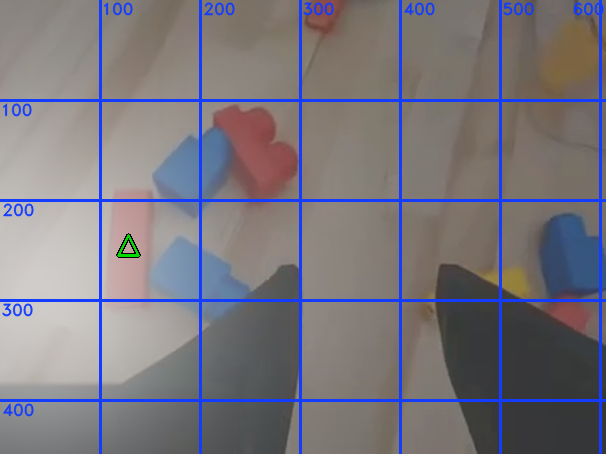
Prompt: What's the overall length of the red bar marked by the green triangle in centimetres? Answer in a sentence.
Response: In the real world, the longest dimension of the red bar marked by the green triangle is about 7.7 cm.

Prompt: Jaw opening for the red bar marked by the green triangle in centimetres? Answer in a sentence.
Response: The real-world width of the red bar marked by the green triangle is close to 2.6 cm.

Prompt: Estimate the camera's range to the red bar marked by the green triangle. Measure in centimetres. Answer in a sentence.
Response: The red bar marked by the green triangle lies at roughly 29.7 cm from the camera.

